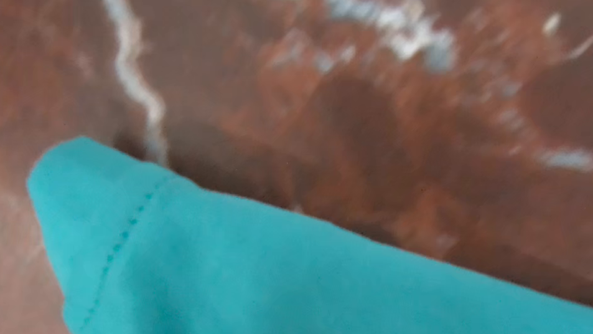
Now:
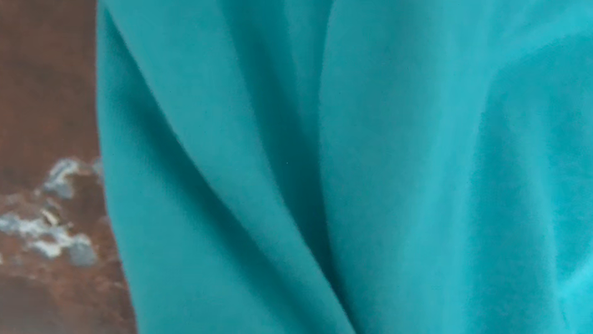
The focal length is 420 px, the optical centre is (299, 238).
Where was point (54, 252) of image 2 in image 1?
[410, 52]
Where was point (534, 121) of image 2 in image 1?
out of view
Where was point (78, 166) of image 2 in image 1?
out of view
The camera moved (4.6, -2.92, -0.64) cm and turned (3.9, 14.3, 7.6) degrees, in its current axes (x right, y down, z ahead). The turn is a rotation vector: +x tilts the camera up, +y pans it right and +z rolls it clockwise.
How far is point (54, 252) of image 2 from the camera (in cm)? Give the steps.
Same point in image 1: (410, 52)
Lens distortion: small, but non-square pixels can throw off triangulation
Estimated depth ≈ 8.4 cm
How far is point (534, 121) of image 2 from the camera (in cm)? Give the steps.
Same point in image 1: out of view, so can't triangulate
Estimated depth ≈ 8.8 cm
